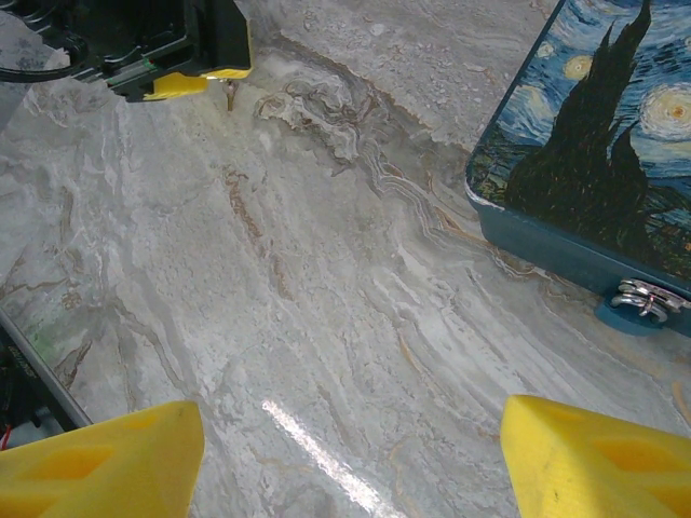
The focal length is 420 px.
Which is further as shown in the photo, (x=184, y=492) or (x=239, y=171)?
(x=239, y=171)

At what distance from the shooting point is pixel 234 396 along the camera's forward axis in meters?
0.279

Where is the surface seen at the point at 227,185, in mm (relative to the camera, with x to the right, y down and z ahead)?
(-92, -57, 324)

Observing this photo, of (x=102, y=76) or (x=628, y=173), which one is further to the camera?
(x=102, y=76)

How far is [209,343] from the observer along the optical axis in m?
0.296

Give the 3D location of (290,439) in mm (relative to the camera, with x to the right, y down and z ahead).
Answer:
(-34, 111, 258)

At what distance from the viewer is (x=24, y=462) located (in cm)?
6.7

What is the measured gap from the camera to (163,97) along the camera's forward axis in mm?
315

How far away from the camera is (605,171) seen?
0.524 feet

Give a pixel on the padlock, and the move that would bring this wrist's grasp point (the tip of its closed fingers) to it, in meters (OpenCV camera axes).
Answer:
(639, 302), offset (0.120, -0.018, 0.079)

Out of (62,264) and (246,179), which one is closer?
(246,179)

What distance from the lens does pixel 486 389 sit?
0.225 meters

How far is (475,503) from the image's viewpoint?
8.45 inches

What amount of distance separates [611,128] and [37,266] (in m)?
0.450

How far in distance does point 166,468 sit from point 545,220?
0.492 ft

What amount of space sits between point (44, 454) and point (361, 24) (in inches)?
12.90

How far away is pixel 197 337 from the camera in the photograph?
0.988 ft

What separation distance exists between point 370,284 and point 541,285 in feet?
0.319
